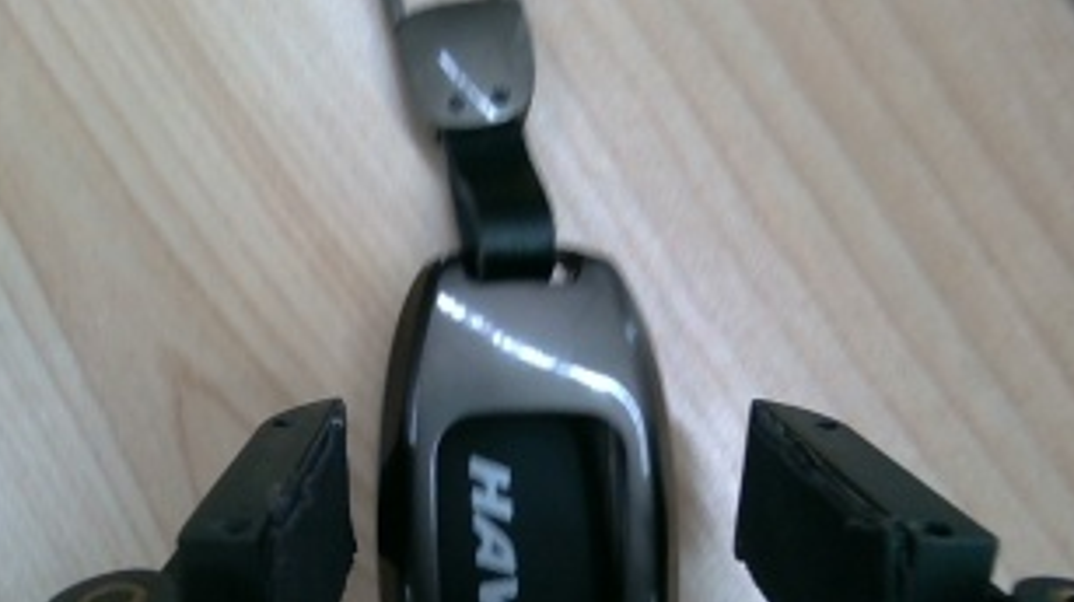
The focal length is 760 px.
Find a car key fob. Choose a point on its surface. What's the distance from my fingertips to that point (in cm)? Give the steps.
Where the fingertips would meet: pixel (540, 471), depth ≈ 11.2 cm
Car key fob: pixel (526, 551), depth ≈ 10.7 cm
Forward = object depth - fingertip depth = 10.7 - 11.2 = -0.5 cm
Right of the fingertips ≈ -0.2 cm
Down from the fingertips ≈ 1.1 cm
Straight-line distance = sqrt(forward^2 + right^2 + down^2) = sqrt((-0.5)^2 + (-0.2)^2 + 1.1^2) = 1.2 cm
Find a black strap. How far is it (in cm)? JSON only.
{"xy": [505, 222], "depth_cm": 10.4}
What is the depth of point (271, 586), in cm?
6.8
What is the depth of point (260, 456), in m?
0.082
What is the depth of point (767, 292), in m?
0.123
